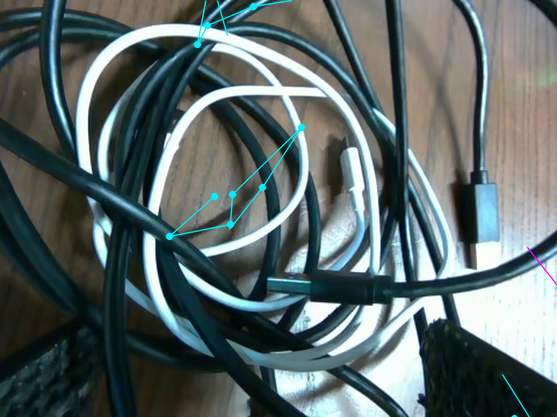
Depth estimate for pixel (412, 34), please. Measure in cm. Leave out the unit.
18.0
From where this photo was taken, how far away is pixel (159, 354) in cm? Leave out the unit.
11.0
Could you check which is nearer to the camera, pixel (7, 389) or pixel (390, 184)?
pixel (7, 389)
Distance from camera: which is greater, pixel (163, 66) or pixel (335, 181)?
pixel (335, 181)
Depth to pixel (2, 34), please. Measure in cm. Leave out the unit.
11.6
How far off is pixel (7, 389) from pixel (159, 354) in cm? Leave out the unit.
5.1
